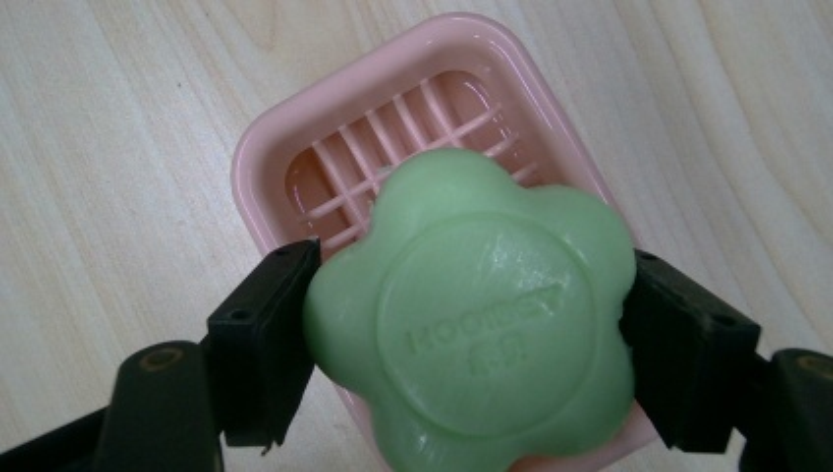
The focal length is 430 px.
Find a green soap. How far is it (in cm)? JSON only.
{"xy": [464, 307], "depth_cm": 7.0}
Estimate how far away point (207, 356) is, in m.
0.07
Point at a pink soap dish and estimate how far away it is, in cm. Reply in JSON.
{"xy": [446, 89], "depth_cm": 12.6}
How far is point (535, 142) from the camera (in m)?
0.11
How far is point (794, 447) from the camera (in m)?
0.05
